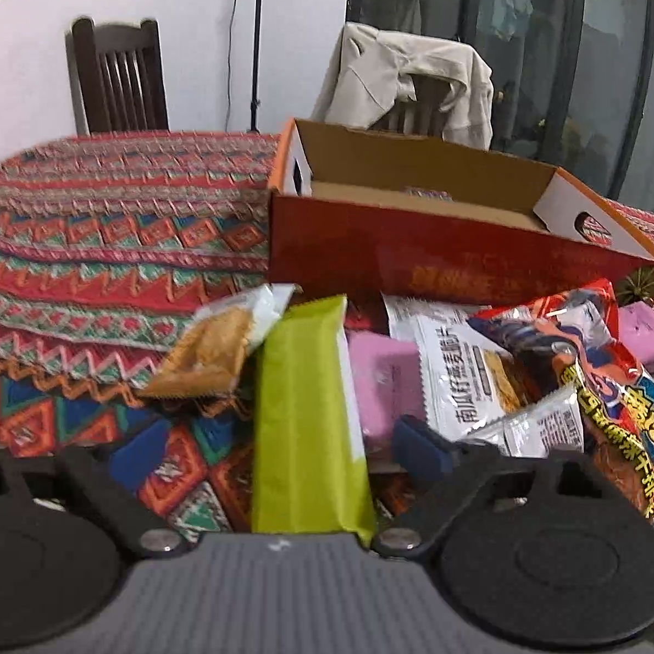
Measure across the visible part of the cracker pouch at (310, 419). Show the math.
Physical size ~ 4.1 cm
Endpoints: (255, 418), (359, 420)
Apparent size = sqrt((359 - 255)**2 + (420 - 418)**2) = 104 px
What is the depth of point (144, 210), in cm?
36.1
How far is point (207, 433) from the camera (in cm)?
18.0
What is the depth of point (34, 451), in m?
0.159
